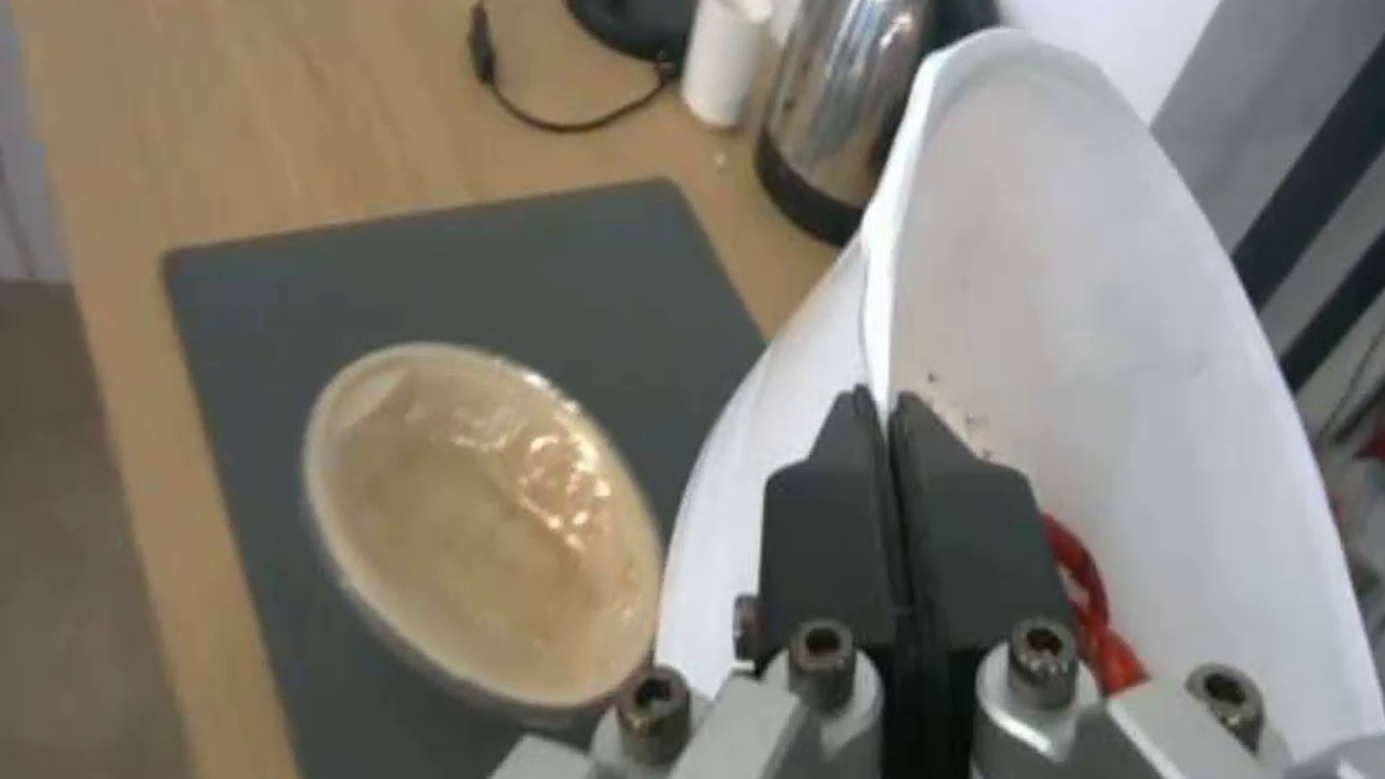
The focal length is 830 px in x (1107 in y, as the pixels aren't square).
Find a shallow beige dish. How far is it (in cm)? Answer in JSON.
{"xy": [482, 520], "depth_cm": 49.2}
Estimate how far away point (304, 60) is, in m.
0.669
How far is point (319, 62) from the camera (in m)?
0.672
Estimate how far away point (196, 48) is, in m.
0.635
